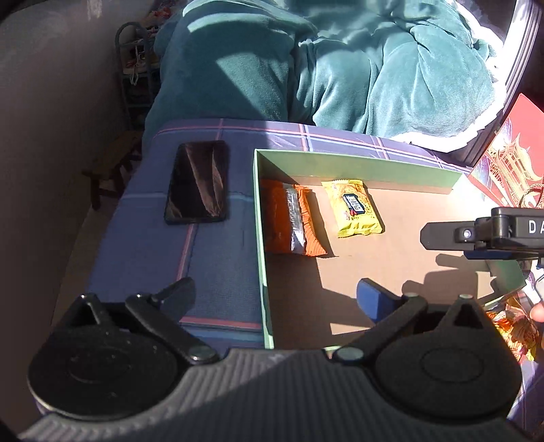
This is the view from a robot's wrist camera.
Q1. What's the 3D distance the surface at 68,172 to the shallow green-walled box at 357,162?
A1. 983 millimeters

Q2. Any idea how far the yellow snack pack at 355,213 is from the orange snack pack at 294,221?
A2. 84 millimeters

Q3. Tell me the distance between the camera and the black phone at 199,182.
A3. 327 millimeters

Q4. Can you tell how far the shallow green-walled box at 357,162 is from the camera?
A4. 332 millimeters

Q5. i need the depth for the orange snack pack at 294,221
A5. 279 millimeters

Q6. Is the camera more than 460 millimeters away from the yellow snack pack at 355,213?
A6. nope

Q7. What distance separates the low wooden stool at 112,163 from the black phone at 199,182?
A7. 611 millimeters

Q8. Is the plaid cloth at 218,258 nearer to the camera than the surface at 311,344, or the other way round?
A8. the surface at 311,344

